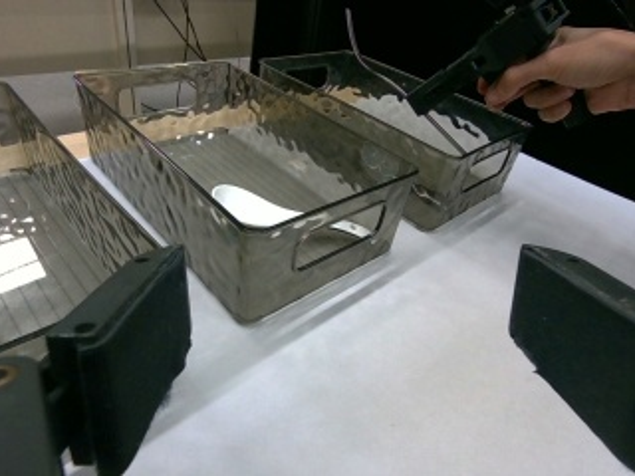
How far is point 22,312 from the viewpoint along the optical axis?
252 millimetres

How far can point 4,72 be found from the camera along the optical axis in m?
1.12

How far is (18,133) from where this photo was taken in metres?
0.35

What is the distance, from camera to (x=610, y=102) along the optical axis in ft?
1.11

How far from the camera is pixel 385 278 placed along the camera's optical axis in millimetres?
332

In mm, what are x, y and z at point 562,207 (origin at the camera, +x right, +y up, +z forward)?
(267, 34, 468)

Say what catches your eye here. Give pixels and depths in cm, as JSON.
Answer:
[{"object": "white spoon", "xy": [249, 209], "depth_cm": 34.3}]

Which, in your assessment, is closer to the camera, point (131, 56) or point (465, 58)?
point (465, 58)

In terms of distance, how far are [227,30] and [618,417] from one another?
162.5 centimetres

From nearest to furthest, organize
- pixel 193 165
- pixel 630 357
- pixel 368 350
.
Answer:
pixel 630 357 → pixel 368 350 → pixel 193 165

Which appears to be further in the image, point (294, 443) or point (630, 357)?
point (294, 443)

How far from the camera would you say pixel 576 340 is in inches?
3.09

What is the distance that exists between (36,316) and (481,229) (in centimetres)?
36.1

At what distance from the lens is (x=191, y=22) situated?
1.38 metres

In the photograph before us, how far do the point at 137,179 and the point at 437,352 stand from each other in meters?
0.25

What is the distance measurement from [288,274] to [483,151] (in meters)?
0.21

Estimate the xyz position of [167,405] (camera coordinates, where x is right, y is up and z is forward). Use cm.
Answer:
(-7.8, -8.8, 22.4)

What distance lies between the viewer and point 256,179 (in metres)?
0.42
